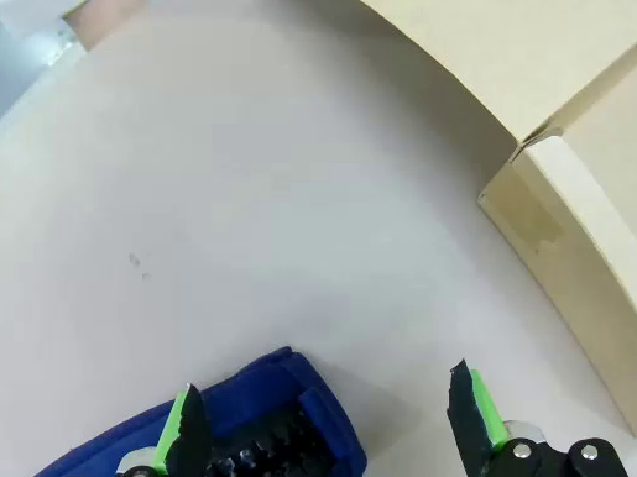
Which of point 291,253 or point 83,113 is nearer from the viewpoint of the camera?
point 291,253

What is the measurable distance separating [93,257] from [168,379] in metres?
0.093

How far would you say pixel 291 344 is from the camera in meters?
0.243

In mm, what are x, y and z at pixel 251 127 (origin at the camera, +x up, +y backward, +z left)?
(68, -267, 40)

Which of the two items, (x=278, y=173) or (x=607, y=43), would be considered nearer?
(x=607, y=43)

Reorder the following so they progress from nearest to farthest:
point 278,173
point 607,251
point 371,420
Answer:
point 607,251 → point 371,420 → point 278,173

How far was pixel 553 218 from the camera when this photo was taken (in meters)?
0.169

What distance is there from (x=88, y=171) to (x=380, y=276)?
20.3 centimetres

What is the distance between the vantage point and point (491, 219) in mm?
241

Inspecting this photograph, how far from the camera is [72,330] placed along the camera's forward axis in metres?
0.257

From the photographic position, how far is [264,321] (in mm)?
247

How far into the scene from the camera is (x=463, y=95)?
25.7 cm

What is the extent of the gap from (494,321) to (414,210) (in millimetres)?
77

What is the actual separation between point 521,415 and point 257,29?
29.2 centimetres

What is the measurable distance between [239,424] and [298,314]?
0.088 m

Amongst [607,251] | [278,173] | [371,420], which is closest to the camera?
[607,251]

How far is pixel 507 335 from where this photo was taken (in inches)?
9.13

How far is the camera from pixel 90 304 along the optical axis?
0.258 m

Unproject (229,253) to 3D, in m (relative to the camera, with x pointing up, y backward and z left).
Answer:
(-0.009, -0.255, 0.051)

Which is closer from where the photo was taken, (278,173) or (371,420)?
(371,420)

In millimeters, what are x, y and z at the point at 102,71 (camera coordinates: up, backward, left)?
(125, -288, 157)

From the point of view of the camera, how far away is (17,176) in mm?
281

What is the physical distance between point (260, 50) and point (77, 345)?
0.746 feet
